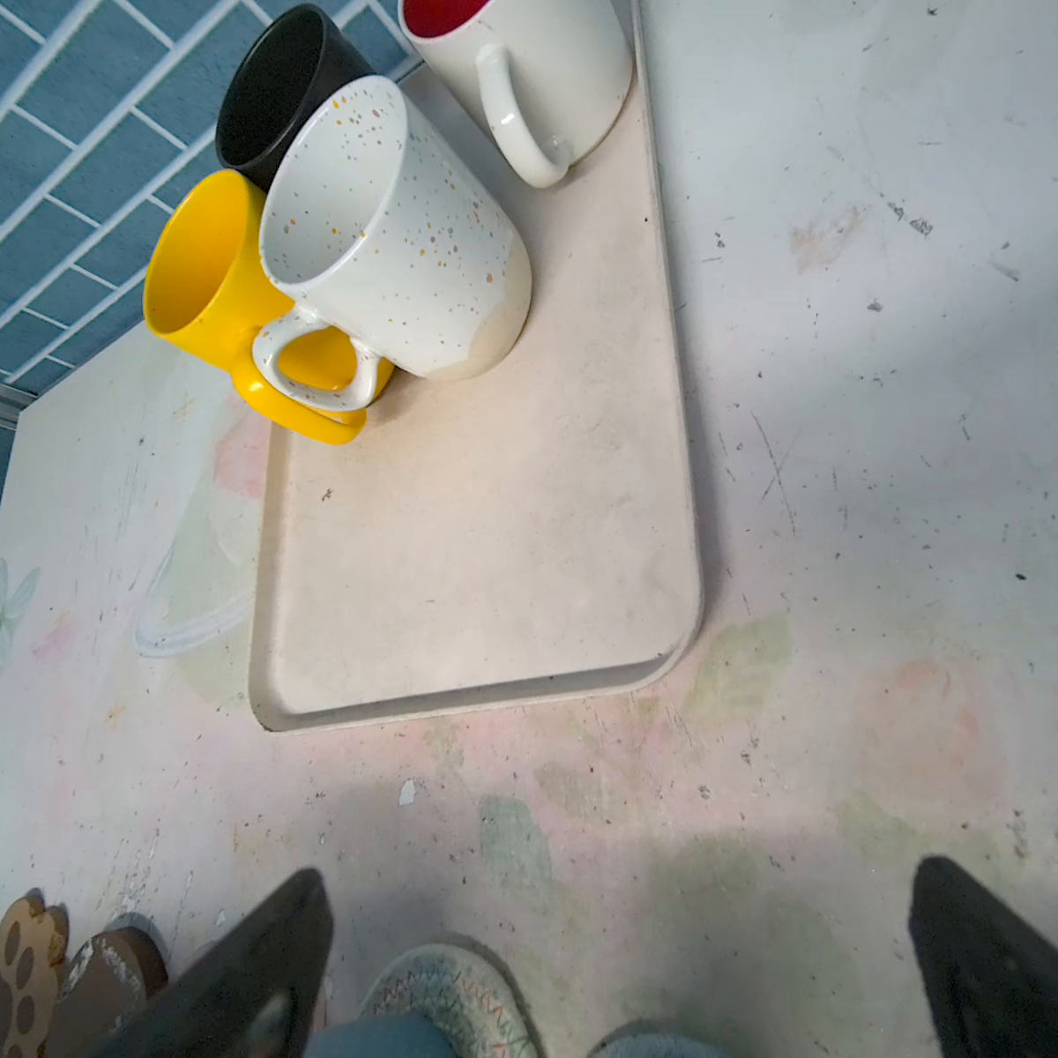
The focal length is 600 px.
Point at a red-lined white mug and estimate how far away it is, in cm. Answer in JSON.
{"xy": [532, 60], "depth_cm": 25.9}
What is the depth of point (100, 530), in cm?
48.5
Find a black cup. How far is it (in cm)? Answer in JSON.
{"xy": [261, 108], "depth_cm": 30.2}
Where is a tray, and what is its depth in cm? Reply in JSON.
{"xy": [479, 560], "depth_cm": 28.5}
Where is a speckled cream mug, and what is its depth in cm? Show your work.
Location: (391, 248)
Opposite edges: (255, 362), (476, 178)
Apparent size = sqrt((476 - 255)^2 + (362 - 178)^2) = 288 px
Physical size: about 12.0 cm
Depth = focal length * physical size / apparent size = 600 * 12.0 / 288 = 25.0 cm
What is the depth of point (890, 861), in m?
0.185
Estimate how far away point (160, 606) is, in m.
0.417
